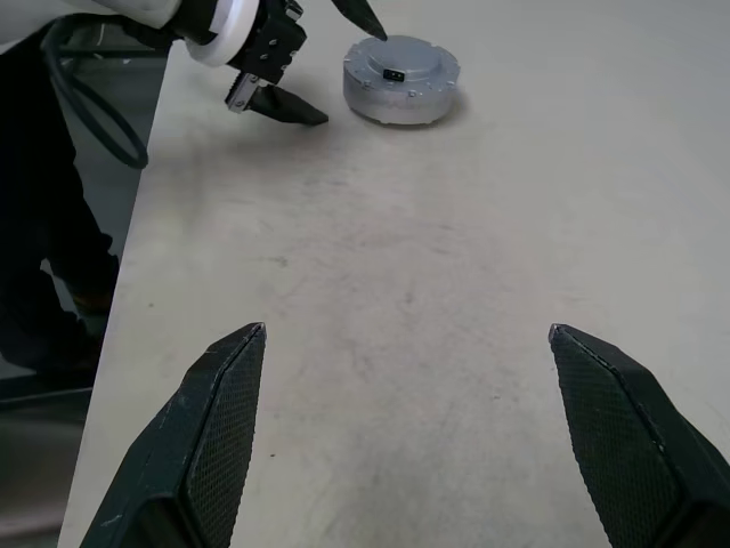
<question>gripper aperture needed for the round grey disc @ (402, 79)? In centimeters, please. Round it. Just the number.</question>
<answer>8</answer>
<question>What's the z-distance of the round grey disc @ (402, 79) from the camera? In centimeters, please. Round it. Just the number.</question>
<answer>33</answer>
